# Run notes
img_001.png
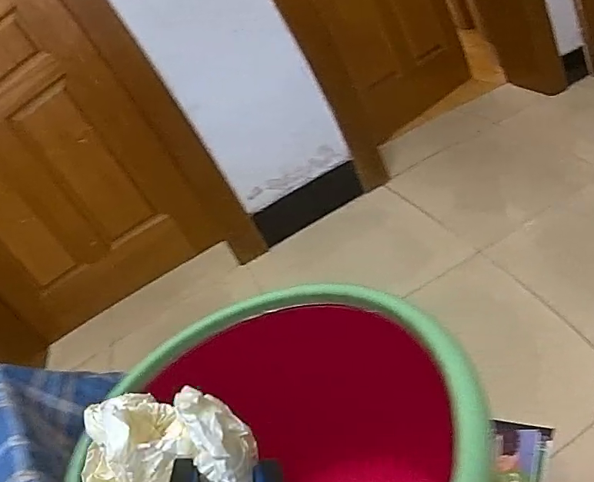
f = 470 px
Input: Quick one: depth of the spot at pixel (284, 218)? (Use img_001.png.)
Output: Its depth is about 1.41 m.
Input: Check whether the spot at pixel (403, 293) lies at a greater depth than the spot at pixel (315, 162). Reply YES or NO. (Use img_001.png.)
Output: NO
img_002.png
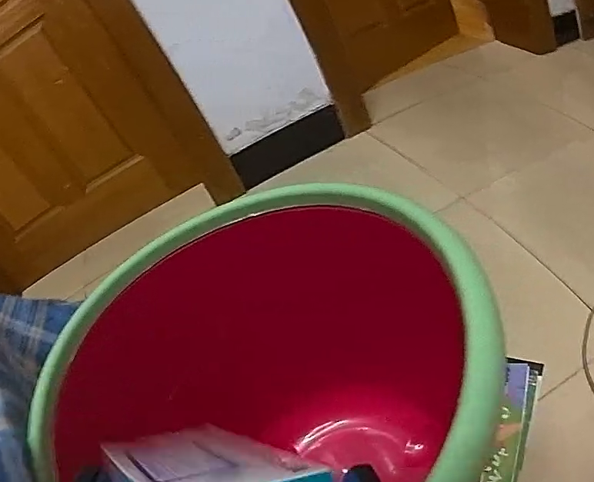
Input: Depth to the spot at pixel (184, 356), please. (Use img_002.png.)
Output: The camera is 0.33 m from the spot at pixel (184, 356).
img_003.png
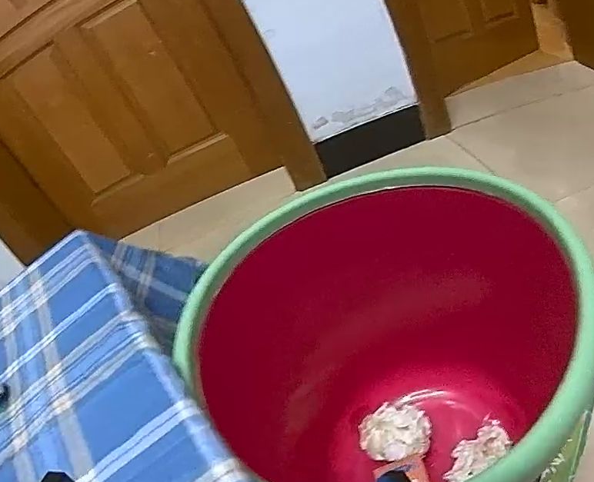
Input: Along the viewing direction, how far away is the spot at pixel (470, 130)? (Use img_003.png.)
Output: Its depth is about 1.41 m.
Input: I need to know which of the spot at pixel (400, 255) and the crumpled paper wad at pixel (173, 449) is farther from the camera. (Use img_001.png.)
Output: The farther one is the spot at pixel (400, 255).
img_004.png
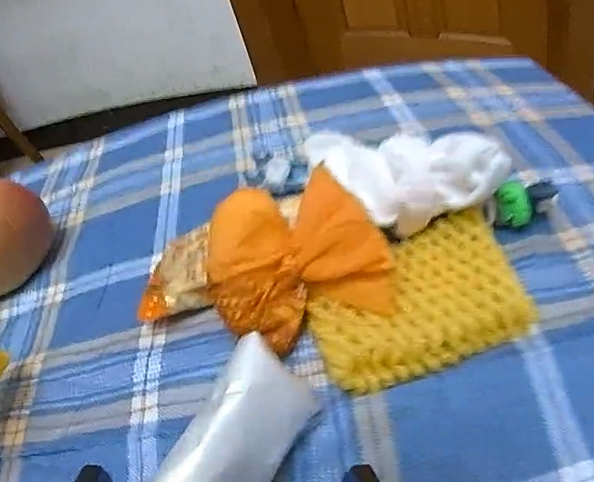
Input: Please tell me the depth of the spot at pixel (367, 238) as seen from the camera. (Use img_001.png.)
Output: 1.27 m from the camera.
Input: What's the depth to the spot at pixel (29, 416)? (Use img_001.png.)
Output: Roughly 0.34 m from the viewpoint.
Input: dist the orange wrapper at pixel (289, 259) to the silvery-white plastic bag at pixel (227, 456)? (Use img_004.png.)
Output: Just about 0.07 m.
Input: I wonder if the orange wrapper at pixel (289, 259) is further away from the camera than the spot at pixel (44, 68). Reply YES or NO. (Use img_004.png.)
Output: NO
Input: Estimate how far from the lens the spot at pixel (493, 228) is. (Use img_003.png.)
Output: Its depth is about 0.30 m.
